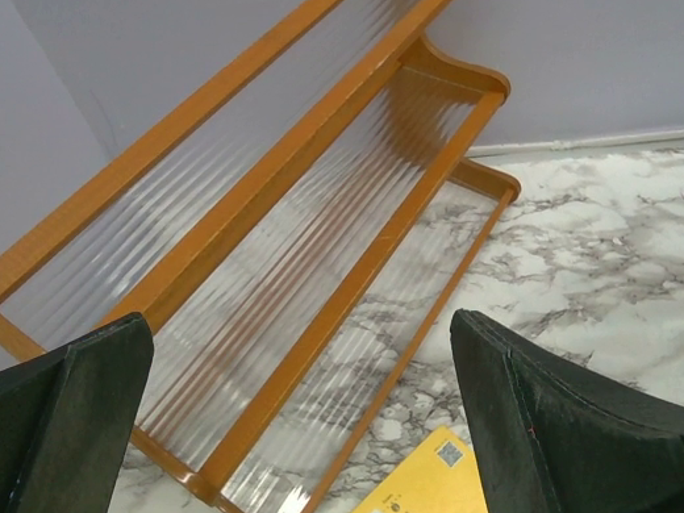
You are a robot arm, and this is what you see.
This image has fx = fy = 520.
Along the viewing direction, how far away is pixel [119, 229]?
Maybe 319 millimetres.
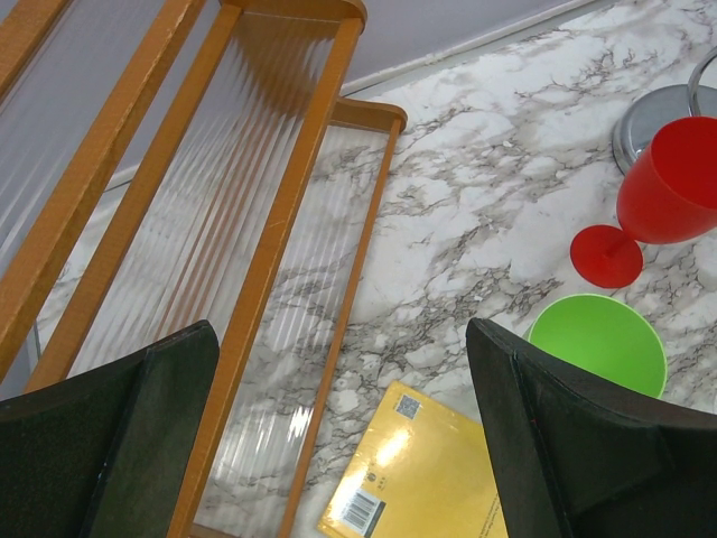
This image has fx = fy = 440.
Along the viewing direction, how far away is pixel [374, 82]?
Maybe 599 millimetres.
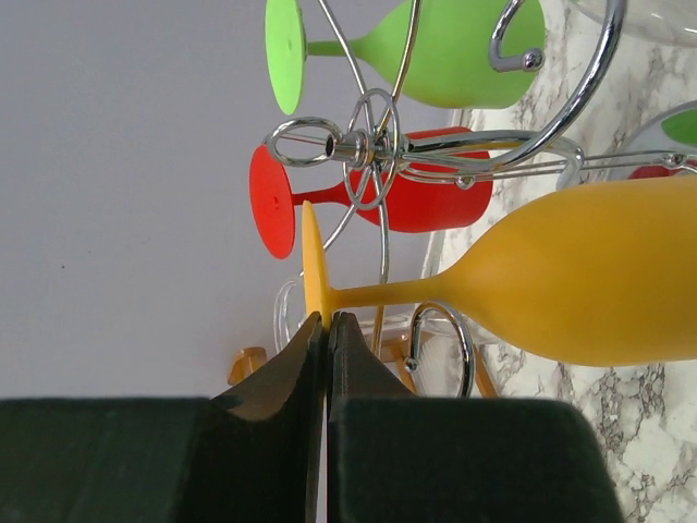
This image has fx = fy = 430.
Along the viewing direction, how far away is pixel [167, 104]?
Maybe 469 millimetres.
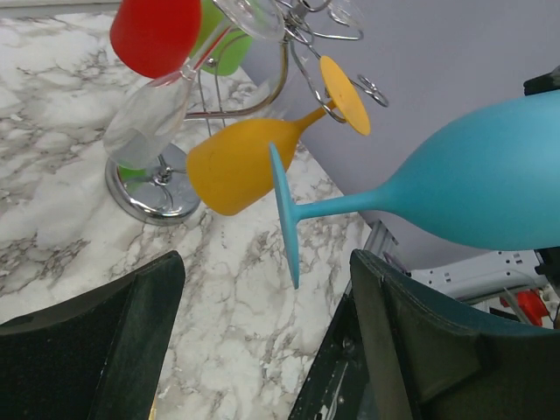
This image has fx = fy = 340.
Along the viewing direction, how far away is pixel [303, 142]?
Maybe 897 millimetres.
